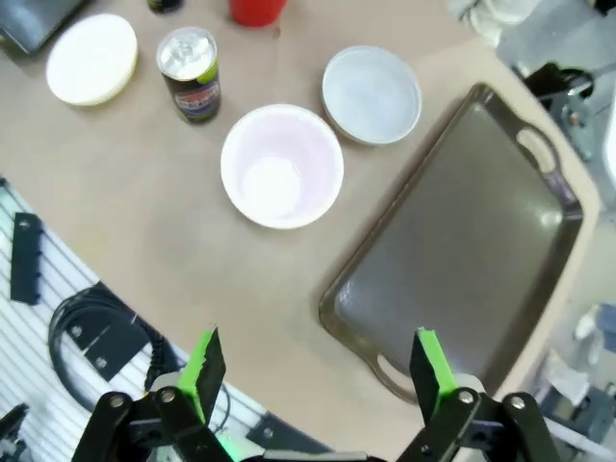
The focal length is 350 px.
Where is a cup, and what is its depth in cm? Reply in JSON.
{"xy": [282, 165], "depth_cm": 38.0}
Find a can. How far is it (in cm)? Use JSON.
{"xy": [191, 74], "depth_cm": 25.0}
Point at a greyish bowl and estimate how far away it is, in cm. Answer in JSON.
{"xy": [371, 93], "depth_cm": 39.8}
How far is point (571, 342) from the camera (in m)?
1.484
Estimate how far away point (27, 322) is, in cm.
43.9
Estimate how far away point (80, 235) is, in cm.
33.8
